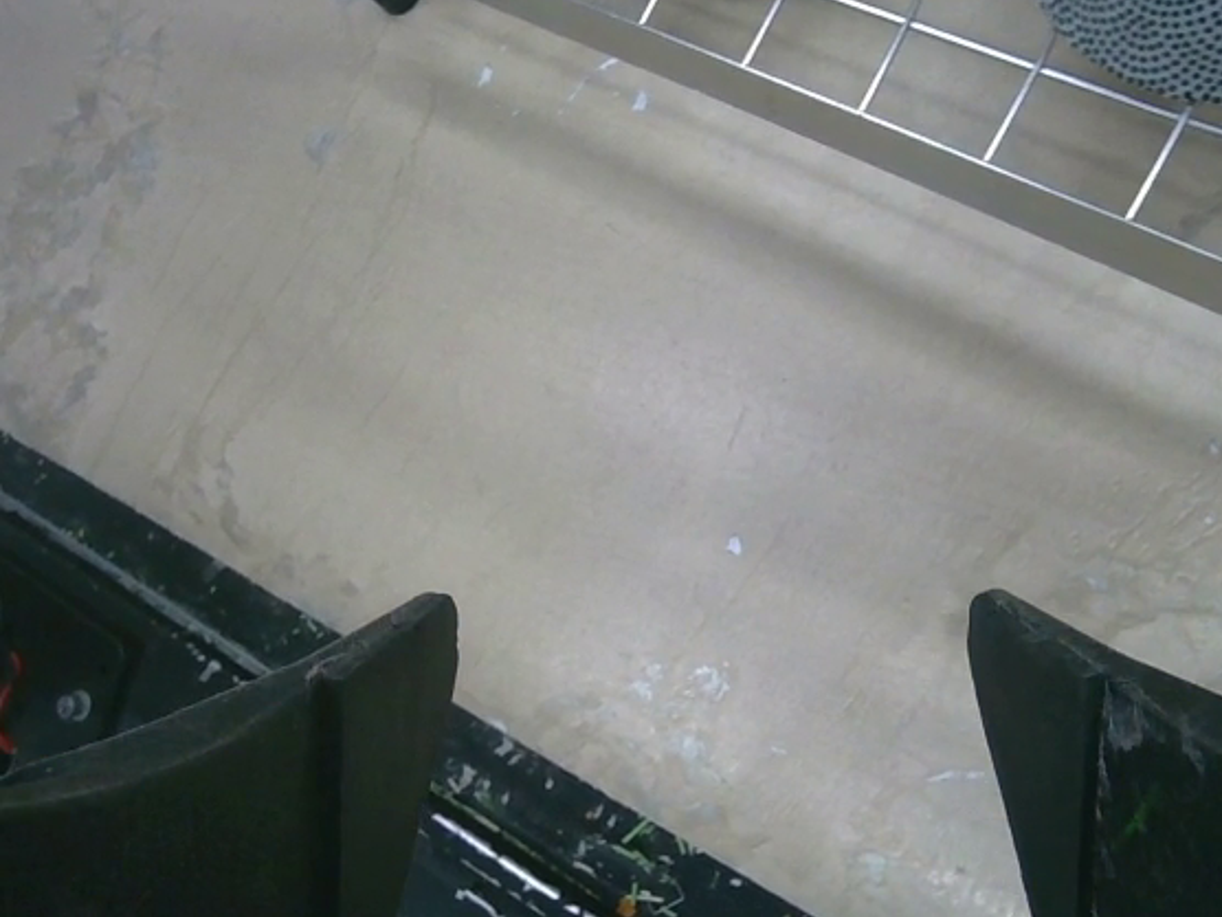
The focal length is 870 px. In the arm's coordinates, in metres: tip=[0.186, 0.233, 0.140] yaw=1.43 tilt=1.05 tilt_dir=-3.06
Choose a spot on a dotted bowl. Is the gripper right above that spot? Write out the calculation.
Dotted bowl: at (1190, 40)
Where the gripper would land: (865, 614)
Error right in the picture: about 0.089 m
Error up in the picture: about 0.125 m
Picture right, in the arm's axes = (cos(yaw), sin(yaw)) = (cos(1.43), sin(1.43)) = (0.140, 0.990)
Picture up, in the arm's axes = (-sin(yaw), cos(yaw)) = (-0.990, 0.140)
Move = error right * picture right + error up * picture up = 0.089 * (0.140, 0.990) + 0.125 * (-0.990, 0.140) = (-0.111, 0.106) m
Target = tip + move = (0.186, 0.233) + (-0.111, 0.106) = (0.075, 0.339) m
Distance to move = sqrt((-0.111)^2 + 0.106^2) = 0.153 m
Lined up (within 0.02 m)? 0.153 >= 0.02, so no
